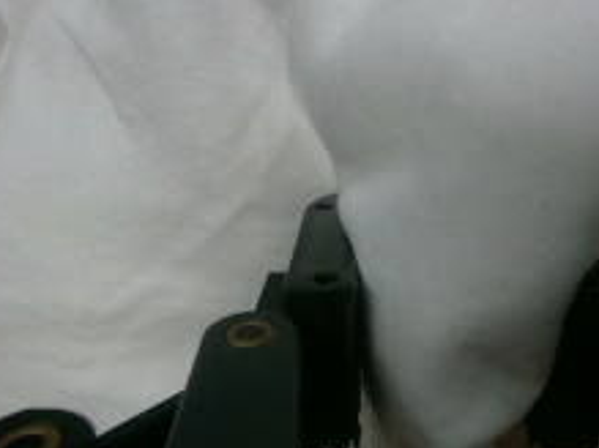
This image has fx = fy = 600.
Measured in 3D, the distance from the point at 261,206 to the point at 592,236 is 6.2 centimetres.
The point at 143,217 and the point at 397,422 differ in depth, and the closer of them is the point at 397,422.
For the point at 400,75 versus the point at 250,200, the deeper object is the point at 250,200.
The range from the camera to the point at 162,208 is 11.4 centimetres.
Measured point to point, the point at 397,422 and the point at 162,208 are 5.9 centimetres apart.
